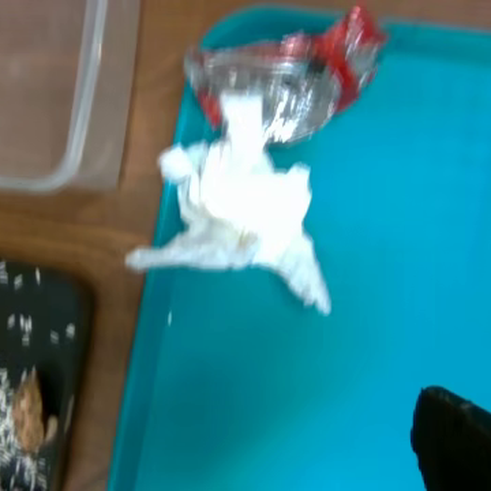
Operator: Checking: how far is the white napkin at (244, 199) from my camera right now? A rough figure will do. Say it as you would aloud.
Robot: Twenty-six centimetres.
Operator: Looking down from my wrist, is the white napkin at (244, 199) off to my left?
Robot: No.
